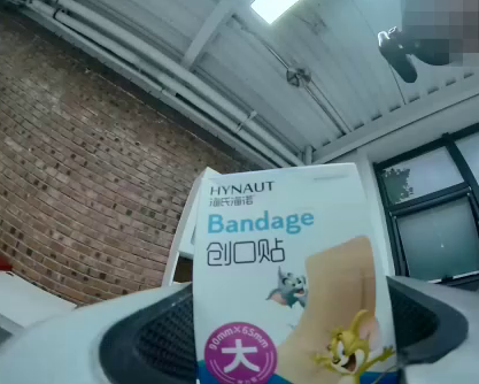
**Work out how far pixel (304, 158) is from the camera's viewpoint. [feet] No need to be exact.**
roughly 7 feet

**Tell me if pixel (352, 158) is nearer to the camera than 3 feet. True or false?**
false

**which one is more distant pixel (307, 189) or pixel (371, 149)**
pixel (371, 149)

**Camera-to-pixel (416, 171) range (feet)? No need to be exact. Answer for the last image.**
roughly 4 feet

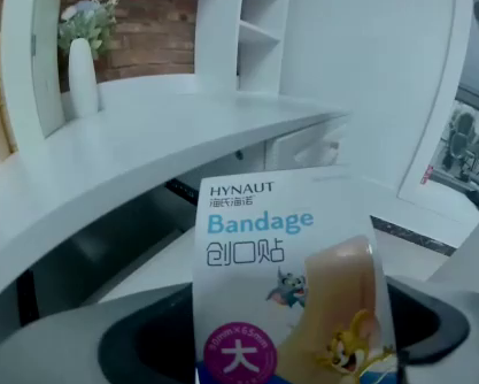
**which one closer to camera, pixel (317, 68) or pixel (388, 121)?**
pixel (388, 121)

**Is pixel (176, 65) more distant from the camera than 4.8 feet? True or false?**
false

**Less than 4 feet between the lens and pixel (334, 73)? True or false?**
true

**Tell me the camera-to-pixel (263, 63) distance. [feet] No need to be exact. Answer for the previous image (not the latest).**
roughly 5 feet

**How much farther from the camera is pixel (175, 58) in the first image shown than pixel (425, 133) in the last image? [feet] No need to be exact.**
3 feet

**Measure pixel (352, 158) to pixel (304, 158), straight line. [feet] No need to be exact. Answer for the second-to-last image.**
roughly 2 feet

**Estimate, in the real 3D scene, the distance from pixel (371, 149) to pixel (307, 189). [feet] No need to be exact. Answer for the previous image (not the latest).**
roughly 7 feet

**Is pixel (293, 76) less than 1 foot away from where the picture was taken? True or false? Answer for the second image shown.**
false

